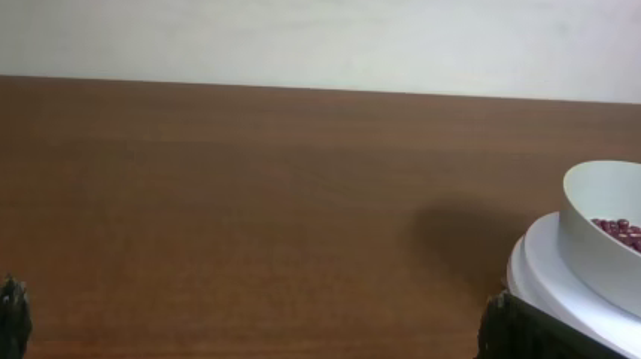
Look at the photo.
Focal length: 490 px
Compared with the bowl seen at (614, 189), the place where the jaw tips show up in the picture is lower.
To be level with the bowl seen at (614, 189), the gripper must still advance 8.2 in.
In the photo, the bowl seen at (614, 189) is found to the right of the gripper.
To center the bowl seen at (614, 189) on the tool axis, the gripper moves 9.3 in to the right and 3.8 in down.
